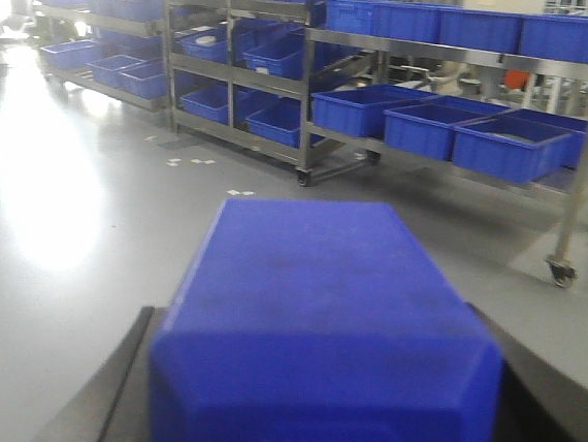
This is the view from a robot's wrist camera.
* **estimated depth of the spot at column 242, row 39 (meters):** 3.1
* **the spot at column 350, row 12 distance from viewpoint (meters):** 2.5
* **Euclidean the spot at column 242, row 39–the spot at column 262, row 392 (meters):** 3.3
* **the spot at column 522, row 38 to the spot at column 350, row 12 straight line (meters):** 0.8
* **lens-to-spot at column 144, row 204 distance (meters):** 2.6
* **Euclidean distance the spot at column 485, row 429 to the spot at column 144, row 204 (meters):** 2.6
